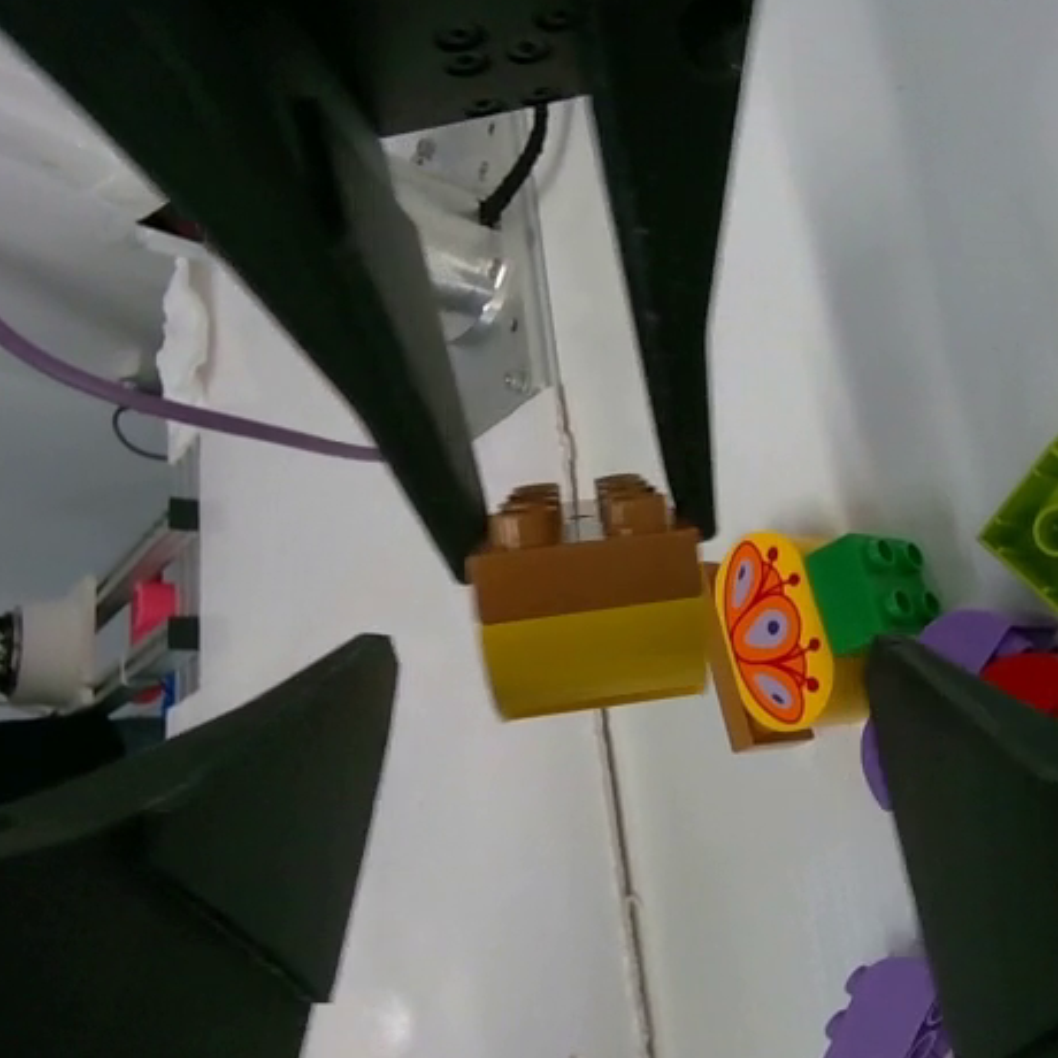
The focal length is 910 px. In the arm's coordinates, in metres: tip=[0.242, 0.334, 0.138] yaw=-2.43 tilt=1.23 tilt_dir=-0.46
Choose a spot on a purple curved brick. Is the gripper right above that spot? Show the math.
Purple curved brick: at (888, 1026)
Going straight down, the gripper lands at: (630, 657)
Gap right in the picture: about -0.036 m, after correcting for the viewing angle (in raw pixels, the point is right of the landing spot)
Gap up in the picture: about -0.092 m
Picture right, in the arm's axes = (cos(yaw), sin(yaw)) = (cos(-2.43), sin(-2.43)) = (-0.757, -0.653)
Picture up, in the arm's axes = (-sin(yaw), cos(yaw)) = (0.653, -0.757)
Move = gap right * picture right + gap up * picture up = -0.036 * (-0.757, -0.653) + (-0.092) * (0.653, -0.757) = (-0.033, 0.093) m
Target = tip + move = (0.242, 0.334) + (-0.033, 0.093) = (0.209, 0.427) m
Distance to move = sqrt((-0.033)^2 + 0.093^2) = 0.099 m
Lined up (within 0.02 m)? 0.099 >= 0.02, so no
